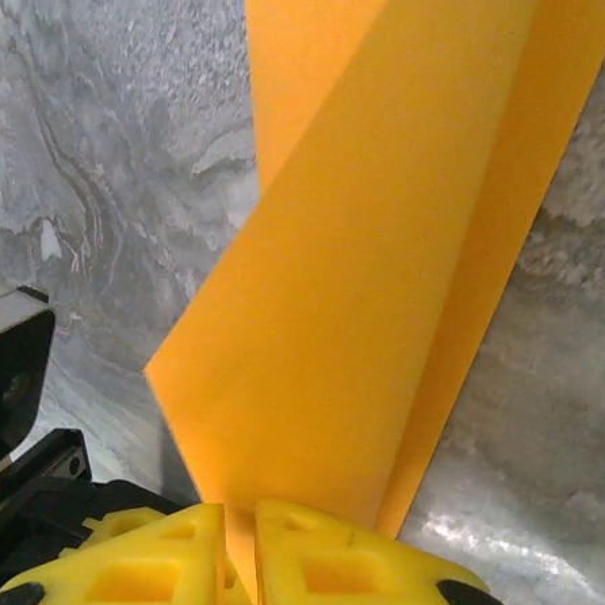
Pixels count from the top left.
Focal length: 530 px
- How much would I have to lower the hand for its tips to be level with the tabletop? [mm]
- 37 millimetres
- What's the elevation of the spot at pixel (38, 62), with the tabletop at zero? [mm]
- 0 millimetres
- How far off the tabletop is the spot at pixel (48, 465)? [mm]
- 34 millimetres
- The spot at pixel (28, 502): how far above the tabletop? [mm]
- 49 millimetres
